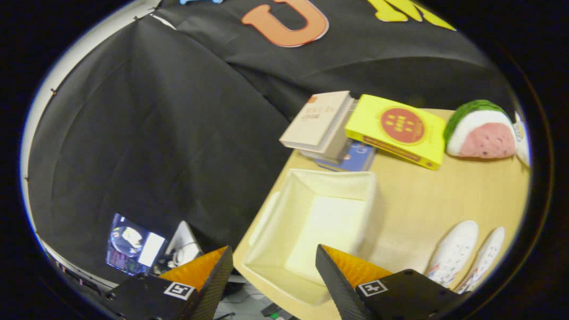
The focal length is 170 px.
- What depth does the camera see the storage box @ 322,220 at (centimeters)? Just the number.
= 41.3
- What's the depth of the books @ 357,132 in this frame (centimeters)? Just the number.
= 41.7
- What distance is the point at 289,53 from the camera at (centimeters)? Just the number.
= 56.0
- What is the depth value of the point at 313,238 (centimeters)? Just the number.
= 39.0
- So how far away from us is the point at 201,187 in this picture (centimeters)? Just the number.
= 78.6
